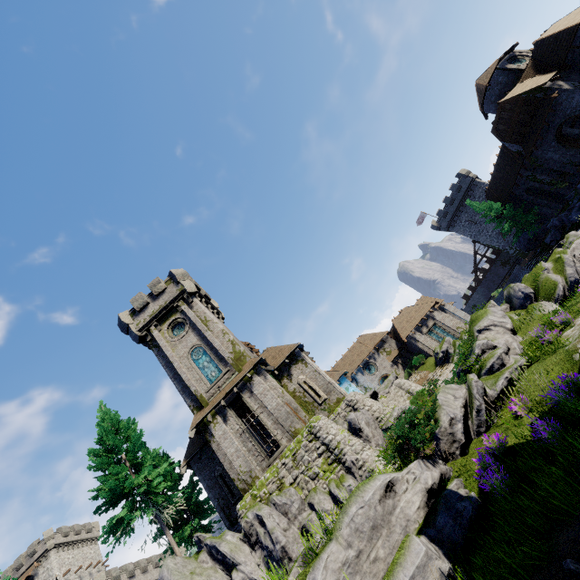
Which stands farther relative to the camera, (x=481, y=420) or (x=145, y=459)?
(x=145, y=459)

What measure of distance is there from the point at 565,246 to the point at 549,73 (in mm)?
16497

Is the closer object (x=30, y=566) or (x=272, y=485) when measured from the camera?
(x=272, y=485)

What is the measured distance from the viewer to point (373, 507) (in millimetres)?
7246

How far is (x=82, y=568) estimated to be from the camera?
5169 cm

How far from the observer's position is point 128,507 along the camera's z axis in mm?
17484

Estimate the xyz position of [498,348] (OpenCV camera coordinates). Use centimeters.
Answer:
(917, 257, 1273)

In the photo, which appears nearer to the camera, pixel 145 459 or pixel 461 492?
pixel 461 492

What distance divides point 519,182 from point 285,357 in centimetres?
3492

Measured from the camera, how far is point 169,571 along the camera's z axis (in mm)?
14758

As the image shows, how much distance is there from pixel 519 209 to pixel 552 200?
3.12 metres

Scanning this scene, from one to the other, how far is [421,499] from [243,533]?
40.7 feet

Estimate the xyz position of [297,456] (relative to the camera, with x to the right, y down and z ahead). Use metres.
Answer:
(0.46, 9.99, 17.42)

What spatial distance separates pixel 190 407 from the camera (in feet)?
71.9

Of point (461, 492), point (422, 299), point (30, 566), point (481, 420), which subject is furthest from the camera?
point (30, 566)

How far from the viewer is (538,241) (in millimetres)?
34531

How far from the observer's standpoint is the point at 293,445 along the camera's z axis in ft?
58.9

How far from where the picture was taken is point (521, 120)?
27594mm

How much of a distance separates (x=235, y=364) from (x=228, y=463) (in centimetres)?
653

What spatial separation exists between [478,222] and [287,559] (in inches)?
2349

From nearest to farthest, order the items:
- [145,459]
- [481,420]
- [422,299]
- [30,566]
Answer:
[481,420]
[145,459]
[422,299]
[30,566]

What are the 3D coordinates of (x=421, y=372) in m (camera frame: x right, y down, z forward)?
(15.36, 9.66, 33.78)

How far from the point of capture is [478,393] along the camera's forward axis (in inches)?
372
